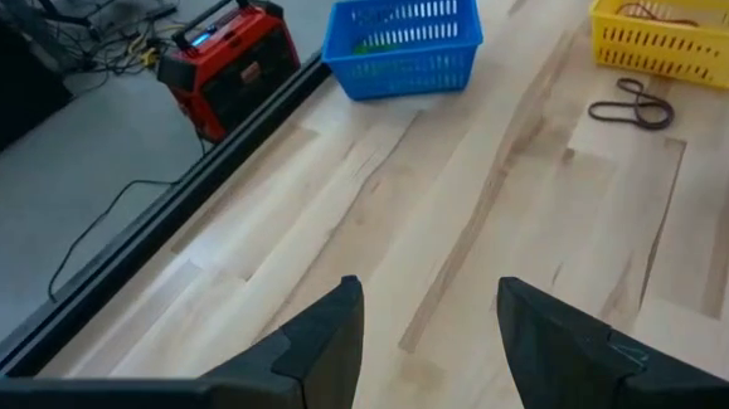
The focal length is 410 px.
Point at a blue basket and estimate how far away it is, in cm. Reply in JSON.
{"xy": [404, 38], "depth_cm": 46.9}
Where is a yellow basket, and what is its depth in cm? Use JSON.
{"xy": [709, 54], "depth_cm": 34.5}
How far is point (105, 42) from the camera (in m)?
2.420
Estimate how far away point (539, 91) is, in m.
0.401
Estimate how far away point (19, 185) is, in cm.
175.9
